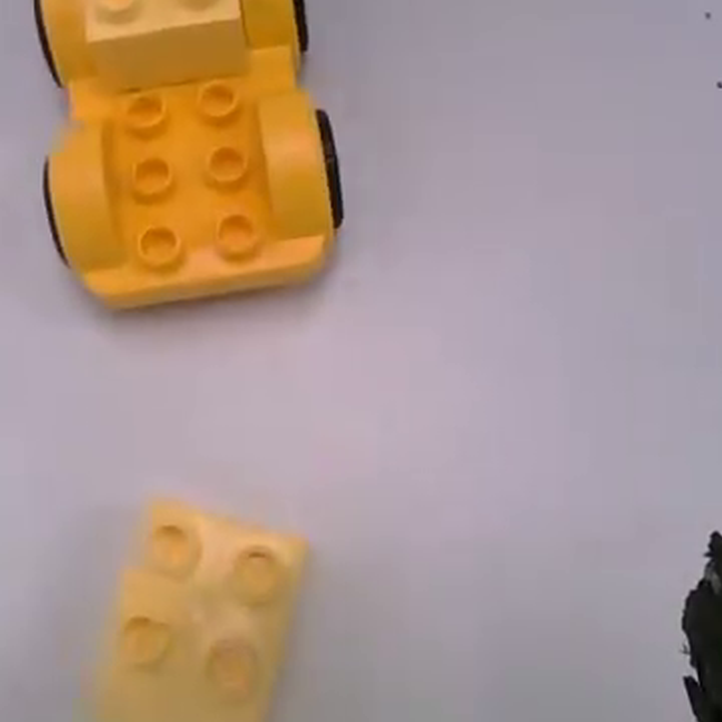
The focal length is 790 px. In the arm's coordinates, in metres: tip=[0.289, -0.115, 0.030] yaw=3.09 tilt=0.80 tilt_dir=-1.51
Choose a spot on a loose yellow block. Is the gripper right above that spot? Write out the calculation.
Loose yellow block: pixel (191, 652)
Spot straight below the gripper: (339, 600)
Gap right in the picture ≈ -0.025 m
Gap up in the picture ≈ -0.009 m
Picture right, in the arm's axes = (cos(yaw), sin(yaw)) = (cos(3.09), sin(3.09)) = (-0.999, 0.052)
Picture up, in the arm's axes = (-sin(yaw), cos(yaw)) = (-0.052, -0.999)
Move = gap right × picture right + gap up × picture up = -0.025 × (-0.999, 0.052) + (-0.009) × (-0.052, -0.999) = (0.025, 0.008) m
New position = tip + move = (0.289, -0.115) + (0.025, 0.008) = (0.314, -0.107) m
Length of the move = √(0.025² + 0.008²) = 0.026 m
Lined up (within 0.02 m)? 0.026 ≥ 0.02, so no
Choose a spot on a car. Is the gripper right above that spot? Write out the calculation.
Car: pixel (293, 159)
Spot straight below the gripper: (339, 600)
Gap right in the picture ≈ -0.005 m
Gap up in the picture ≈ 0.082 m
Picture right, in the arm's axes = (cos(yaw), sin(yaw)) = (cos(3.09), sin(3.09)) = (-0.999, 0.052)
Picture up, in the arm's axes = (-sin(yaw), cos(yaw)) = (-0.052, -0.999)
Move = gap right × picture right + gap up × picture up = -0.005 × (-0.999, 0.052) + 0.082 × (-0.052, -0.999) = (0.001, -0.082) m
New position = tip + move = (0.289, -0.115) + (0.001, -0.082) = (0.290, -0.197) m
Length of the move = √(0.001² + (-0.082)²) = 0.082 m
Lined up (within 0.02 m)? 0.082 ≥ 0.02, so no
